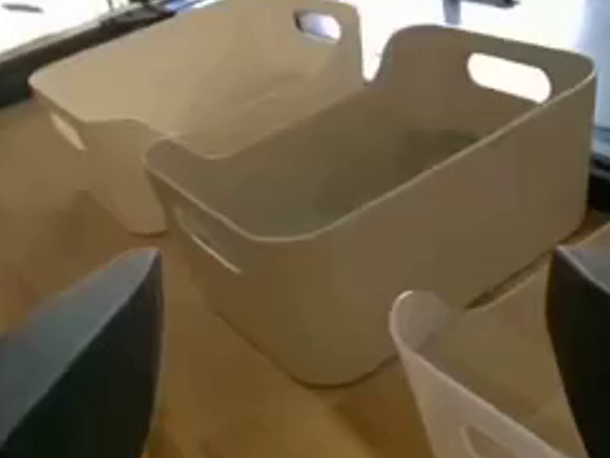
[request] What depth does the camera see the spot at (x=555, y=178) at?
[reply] The camera is 37.8 centimeters from the spot at (x=555, y=178).
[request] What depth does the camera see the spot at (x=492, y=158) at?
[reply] The camera is 34.3 centimeters from the spot at (x=492, y=158).
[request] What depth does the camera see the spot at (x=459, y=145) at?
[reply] The camera is 48.4 centimeters from the spot at (x=459, y=145).
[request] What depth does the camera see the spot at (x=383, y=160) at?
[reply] The camera is 49.2 centimeters from the spot at (x=383, y=160).
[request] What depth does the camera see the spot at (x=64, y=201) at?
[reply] The camera is 55.2 centimeters from the spot at (x=64, y=201).
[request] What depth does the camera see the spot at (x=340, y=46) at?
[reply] The camera is 54.1 centimeters from the spot at (x=340, y=46).
